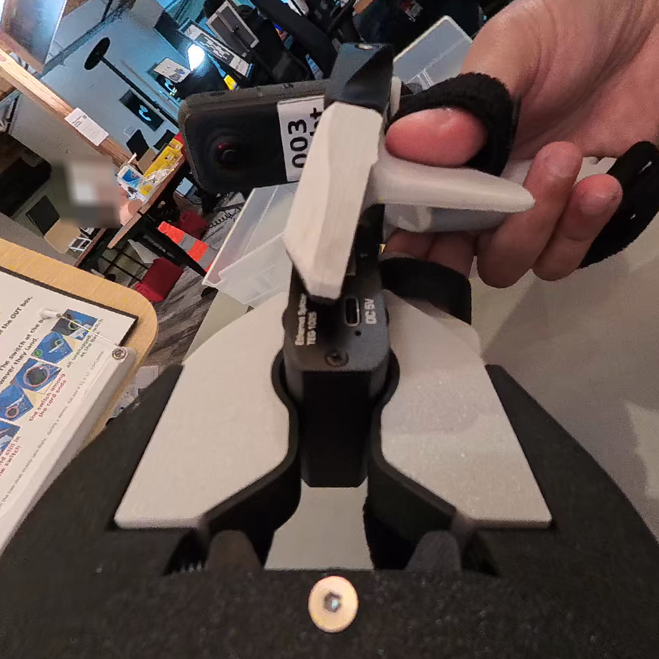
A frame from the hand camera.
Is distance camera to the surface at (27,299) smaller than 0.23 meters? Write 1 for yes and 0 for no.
0
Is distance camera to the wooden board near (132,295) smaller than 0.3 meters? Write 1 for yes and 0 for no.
0
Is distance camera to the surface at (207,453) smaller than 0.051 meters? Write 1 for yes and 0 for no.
0
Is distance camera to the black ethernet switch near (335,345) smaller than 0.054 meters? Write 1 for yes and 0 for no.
0
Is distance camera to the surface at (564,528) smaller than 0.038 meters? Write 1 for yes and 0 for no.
0
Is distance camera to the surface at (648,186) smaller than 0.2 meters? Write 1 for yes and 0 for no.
1
